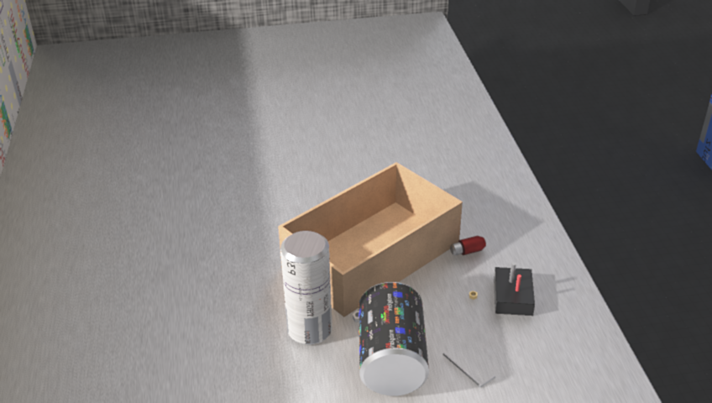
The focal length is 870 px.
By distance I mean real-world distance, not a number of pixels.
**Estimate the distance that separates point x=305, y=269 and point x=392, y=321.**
11.0 centimeters

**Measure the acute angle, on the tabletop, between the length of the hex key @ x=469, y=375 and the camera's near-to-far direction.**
37°

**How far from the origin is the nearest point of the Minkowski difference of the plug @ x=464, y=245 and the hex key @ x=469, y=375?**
16.6 centimeters

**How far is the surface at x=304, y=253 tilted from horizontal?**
2°

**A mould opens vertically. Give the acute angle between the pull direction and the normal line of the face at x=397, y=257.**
90°

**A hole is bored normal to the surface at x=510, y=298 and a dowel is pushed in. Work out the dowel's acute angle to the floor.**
89°

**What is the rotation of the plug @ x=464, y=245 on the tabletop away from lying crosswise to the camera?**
20°

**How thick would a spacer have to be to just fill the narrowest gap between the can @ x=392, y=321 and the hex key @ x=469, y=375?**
3.1 centimeters

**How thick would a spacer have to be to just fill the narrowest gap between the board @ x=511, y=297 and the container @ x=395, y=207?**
7.6 centimeters

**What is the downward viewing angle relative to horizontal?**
37°

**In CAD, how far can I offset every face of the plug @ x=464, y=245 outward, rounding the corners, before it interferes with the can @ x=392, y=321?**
13.1 centimeters

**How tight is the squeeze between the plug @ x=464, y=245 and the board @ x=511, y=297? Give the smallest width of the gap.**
4.6 centimeters

